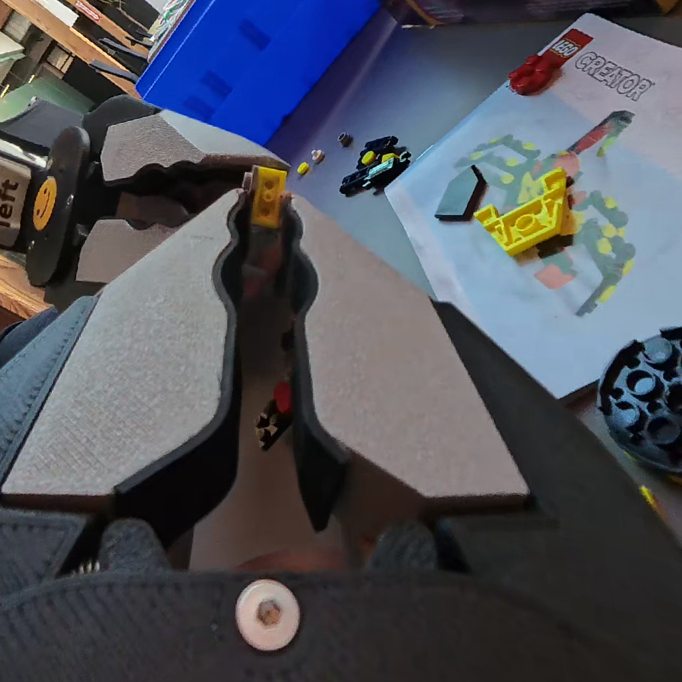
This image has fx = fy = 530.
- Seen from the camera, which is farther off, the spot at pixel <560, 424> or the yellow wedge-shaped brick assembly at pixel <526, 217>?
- the yellow wedge-shaped brick assembly at pixel <526, 217>
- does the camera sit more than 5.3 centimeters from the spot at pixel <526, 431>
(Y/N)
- Y
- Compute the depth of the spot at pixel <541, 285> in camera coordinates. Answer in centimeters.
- Depth: 16.8 centimeters.
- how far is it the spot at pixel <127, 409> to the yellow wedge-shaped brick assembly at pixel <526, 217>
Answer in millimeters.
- 145 millimeters
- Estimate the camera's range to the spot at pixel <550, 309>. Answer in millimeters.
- Looks like 163 millimeters.
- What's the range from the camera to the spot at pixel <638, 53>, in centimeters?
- Looks like 17.8 centimeters.
